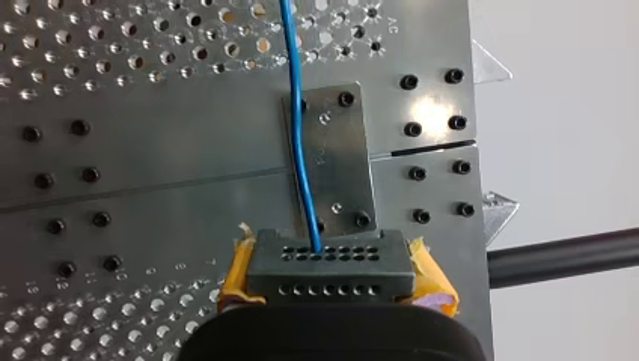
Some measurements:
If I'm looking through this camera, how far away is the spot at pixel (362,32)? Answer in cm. 28.8 cm
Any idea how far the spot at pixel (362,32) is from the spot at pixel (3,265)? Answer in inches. 11.1 in
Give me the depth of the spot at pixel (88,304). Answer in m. 0.311 m
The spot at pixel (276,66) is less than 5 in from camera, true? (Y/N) N
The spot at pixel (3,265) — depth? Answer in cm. 30.2 cm
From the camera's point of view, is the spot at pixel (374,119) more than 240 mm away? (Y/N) Y
